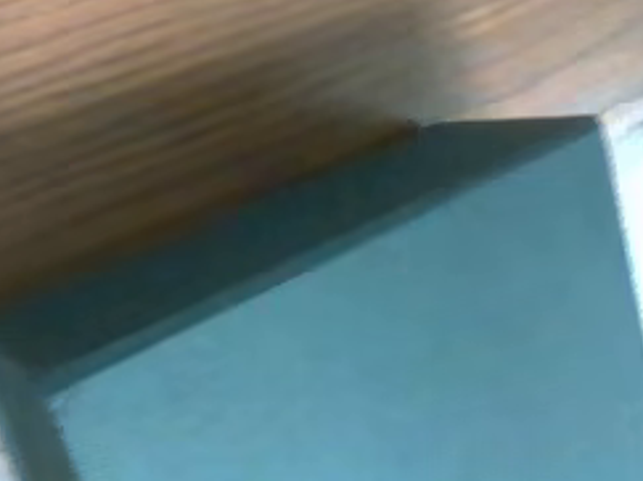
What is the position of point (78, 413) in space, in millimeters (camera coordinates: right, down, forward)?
(-57, 40, 194)

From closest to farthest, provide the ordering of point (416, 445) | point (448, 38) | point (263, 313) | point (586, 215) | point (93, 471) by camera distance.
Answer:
point (93, 471) → point (263, 313) → point (416, 445) → point (586, 215) → point (448, 38)

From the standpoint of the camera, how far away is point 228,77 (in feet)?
0.997

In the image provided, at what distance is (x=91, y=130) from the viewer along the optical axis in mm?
276

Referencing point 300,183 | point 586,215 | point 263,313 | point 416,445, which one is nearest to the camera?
point 263,313

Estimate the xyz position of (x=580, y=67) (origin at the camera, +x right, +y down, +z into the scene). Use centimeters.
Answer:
(11.9, -8.1, 41.2)

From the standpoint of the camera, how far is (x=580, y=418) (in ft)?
0.975

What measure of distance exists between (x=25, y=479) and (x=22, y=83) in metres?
0.124

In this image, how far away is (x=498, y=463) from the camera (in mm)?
277

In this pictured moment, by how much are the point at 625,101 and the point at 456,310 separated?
0.223 m

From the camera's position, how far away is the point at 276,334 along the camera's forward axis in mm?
224

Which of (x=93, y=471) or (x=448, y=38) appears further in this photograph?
(x=448, y=38)

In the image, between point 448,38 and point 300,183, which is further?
point 448,38

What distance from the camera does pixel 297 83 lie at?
1.055ft

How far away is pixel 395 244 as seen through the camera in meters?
0.244

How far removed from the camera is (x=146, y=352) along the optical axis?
203mm

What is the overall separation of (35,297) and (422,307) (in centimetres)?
12.0

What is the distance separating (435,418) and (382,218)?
63 mm

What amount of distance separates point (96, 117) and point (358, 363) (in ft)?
0.386

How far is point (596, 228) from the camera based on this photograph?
29.4 cm

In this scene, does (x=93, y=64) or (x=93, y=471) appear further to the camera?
(x=93, y=64)

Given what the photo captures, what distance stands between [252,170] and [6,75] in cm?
9.4

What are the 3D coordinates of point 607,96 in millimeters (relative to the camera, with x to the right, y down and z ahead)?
(136, -69, 425)
